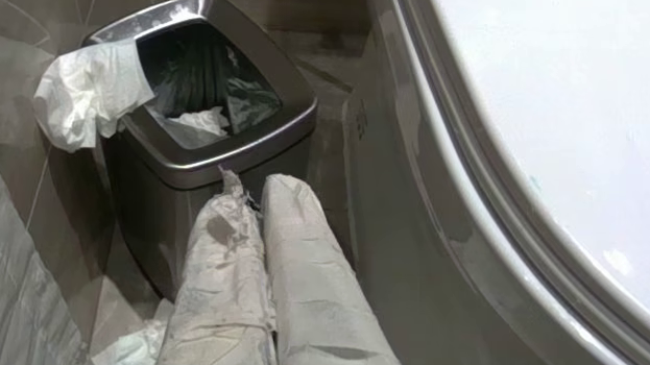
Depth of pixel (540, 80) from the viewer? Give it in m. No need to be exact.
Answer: Roughly 0.45 m.
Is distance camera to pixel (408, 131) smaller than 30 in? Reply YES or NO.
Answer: YES
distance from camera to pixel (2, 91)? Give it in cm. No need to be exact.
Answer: It's roughly 47 cm from the lens.
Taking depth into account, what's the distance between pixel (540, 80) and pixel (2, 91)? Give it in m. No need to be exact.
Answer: ~0.37 m
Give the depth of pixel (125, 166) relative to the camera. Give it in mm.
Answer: Pixel (125, 166) sits about 631 mm away.
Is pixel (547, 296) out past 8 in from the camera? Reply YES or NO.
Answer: YES
